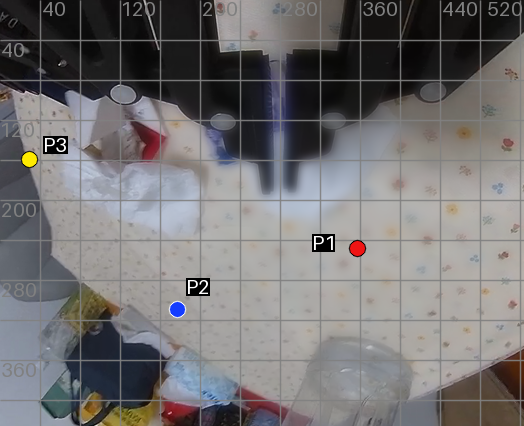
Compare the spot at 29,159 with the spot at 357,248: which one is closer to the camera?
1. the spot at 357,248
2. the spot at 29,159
1
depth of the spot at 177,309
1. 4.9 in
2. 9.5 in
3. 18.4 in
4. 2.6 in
3
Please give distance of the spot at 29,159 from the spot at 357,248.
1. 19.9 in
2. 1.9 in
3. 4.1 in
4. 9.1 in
1
